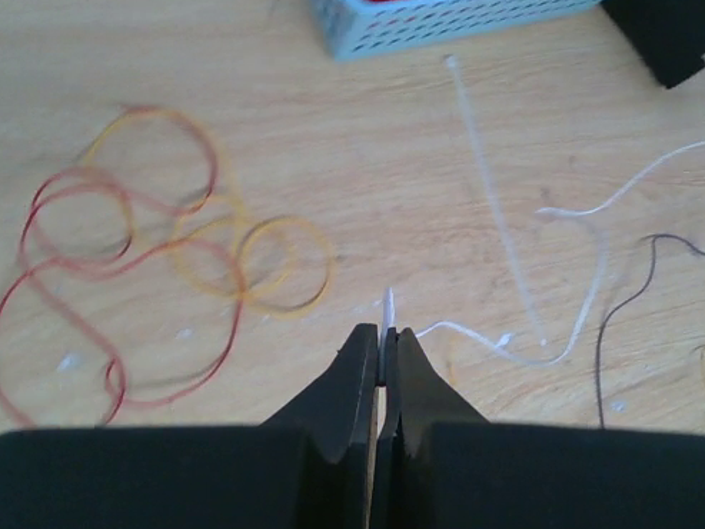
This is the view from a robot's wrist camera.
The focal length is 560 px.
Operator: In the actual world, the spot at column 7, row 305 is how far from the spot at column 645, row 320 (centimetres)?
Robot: Approximately 47.3 centimeters.
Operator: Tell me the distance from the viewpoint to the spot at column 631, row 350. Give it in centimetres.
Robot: I'd say 45.7 centimeters.
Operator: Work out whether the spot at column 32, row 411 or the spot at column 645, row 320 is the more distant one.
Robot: My answer is the spot at column 645, row 320.
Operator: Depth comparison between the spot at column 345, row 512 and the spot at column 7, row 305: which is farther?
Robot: The spot at column 7, row 305, it's more distant.
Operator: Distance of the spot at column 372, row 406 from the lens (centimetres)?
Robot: The depth is 9.0 centimeters.
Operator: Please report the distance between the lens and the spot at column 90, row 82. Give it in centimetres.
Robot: Depth: 37.3 centimeters.
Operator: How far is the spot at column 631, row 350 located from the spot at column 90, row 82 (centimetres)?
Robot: ~45.6 centimeters
